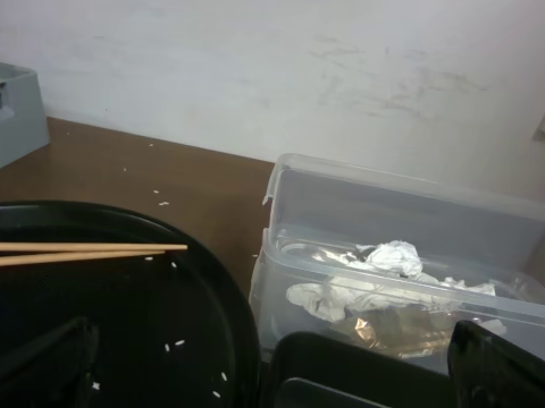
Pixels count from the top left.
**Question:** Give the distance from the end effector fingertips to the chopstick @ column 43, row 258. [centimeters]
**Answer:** The chopstick @ column 43, row 258 is located 32.0 centimetres from the end effector's fingertips.

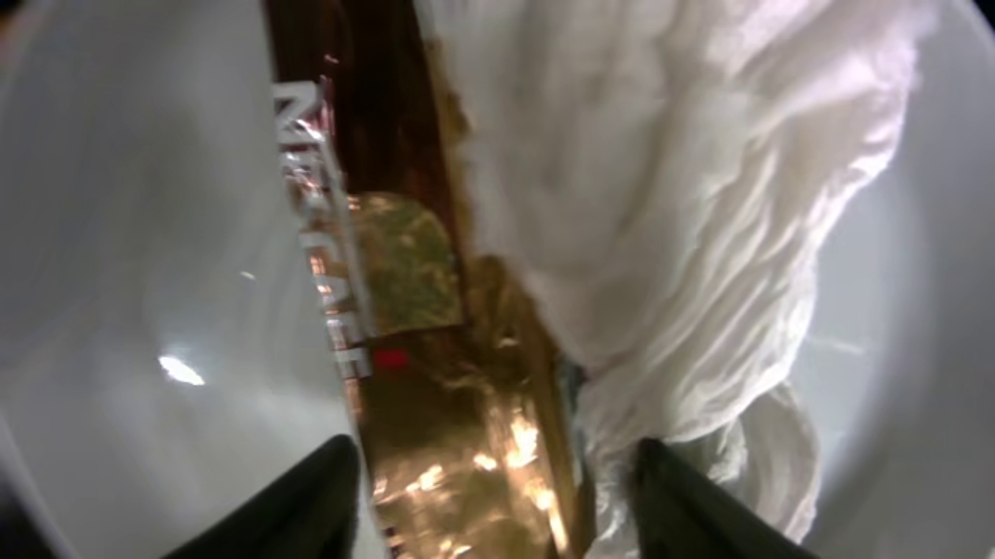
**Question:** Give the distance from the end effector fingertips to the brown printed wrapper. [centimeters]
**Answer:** The brown printed wrapper is located 2.7 centimetres from the end effector's fingertips.

